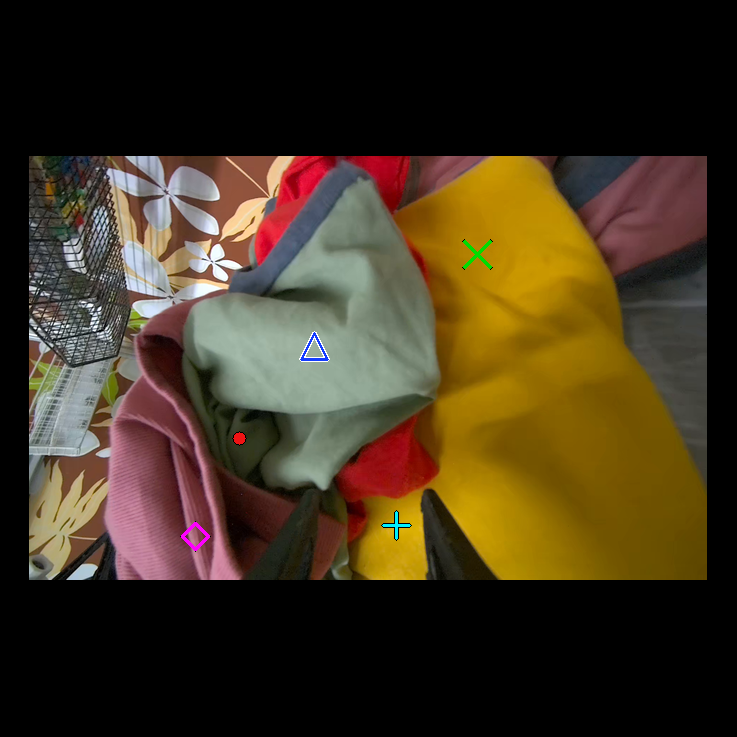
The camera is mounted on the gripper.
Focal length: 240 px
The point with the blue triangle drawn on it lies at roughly 9.7 cm from the camera.
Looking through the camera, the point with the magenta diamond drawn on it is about 11.2 cm away.
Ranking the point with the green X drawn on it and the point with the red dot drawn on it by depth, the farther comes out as the point with the red dot drawn on it.
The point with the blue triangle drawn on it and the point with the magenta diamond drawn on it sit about 10.2 cm from each other.
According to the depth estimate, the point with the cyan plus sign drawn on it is 13.7 cm from the camera.
